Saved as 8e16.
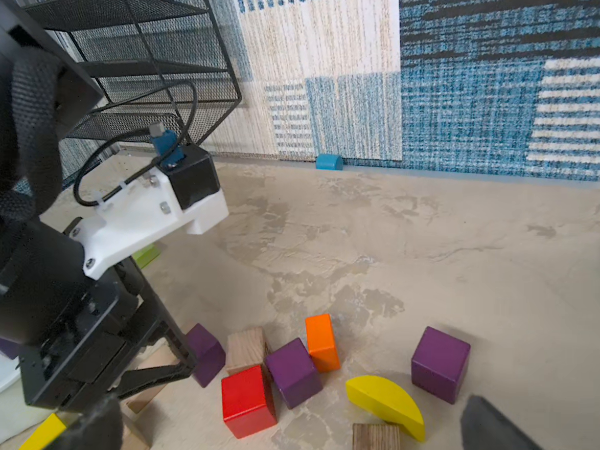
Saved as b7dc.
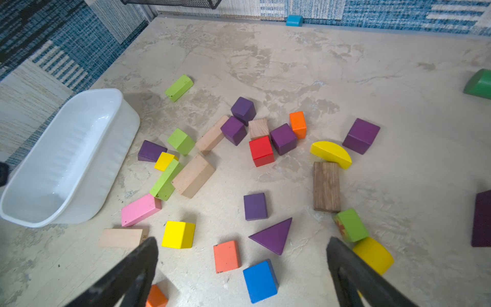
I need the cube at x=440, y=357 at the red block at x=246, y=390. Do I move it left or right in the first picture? left
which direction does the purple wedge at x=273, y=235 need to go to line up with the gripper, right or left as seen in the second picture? left
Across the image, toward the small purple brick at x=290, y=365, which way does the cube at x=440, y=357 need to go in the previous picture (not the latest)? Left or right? left
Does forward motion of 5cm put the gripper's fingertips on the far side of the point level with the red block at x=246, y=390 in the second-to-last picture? no
